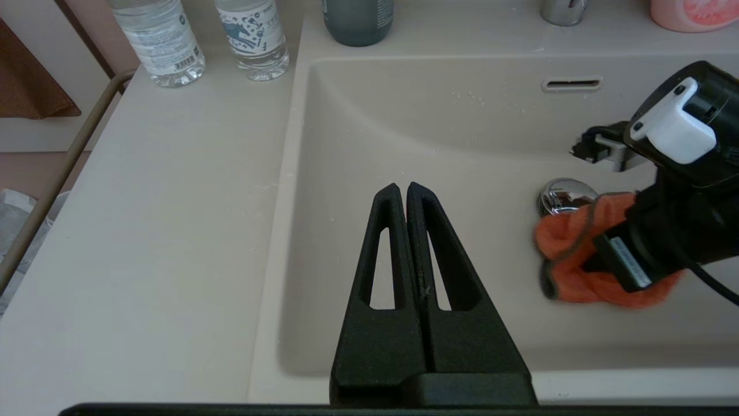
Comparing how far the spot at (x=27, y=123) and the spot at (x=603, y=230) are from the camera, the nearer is the spot at (x=603, y=230).
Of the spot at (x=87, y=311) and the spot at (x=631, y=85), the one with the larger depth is the spot at (x=631, y=85).
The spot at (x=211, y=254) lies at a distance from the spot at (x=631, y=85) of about 0.476 m.
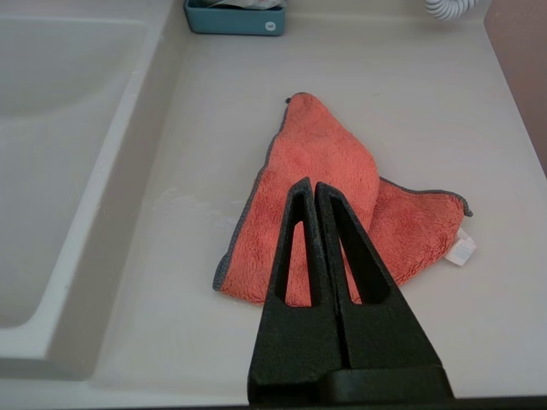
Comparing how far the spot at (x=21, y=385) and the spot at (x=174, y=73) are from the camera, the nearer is the spot at (x=21, y=385).
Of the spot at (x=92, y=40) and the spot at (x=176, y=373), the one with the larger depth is the spot at (x=92, y=40).
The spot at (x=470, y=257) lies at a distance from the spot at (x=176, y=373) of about 0.242 m.
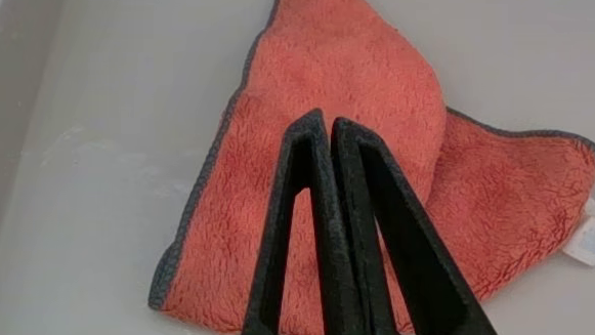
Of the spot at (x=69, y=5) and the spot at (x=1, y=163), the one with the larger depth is the spot at (x=69, y=5).
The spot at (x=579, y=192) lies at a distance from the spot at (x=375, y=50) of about 0.108 m.
